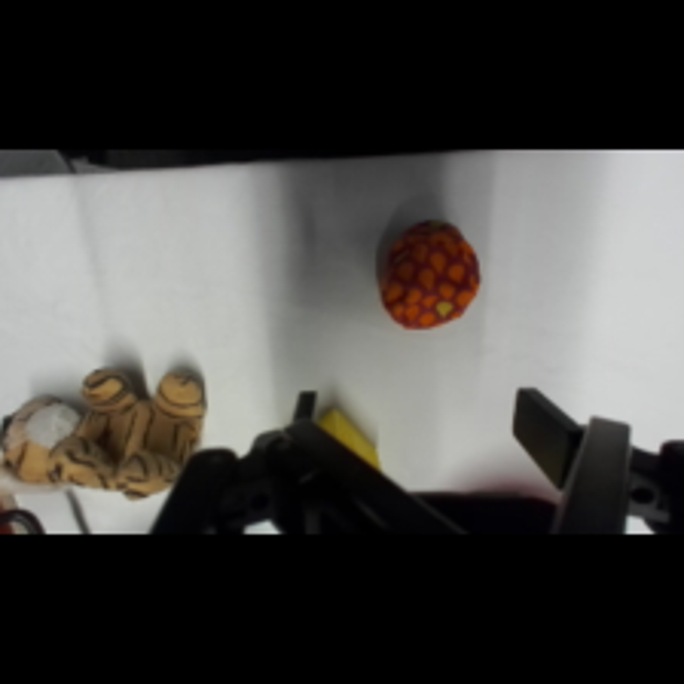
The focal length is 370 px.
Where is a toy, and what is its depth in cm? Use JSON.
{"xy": [114, 432], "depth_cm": 25.7}
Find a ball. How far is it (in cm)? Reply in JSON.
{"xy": [429, 276], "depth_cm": 22.2}
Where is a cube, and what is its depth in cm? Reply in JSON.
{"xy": [352, 435], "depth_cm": 28.7}
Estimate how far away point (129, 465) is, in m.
0.22
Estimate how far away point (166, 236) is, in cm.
25.6
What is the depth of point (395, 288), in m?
0.23
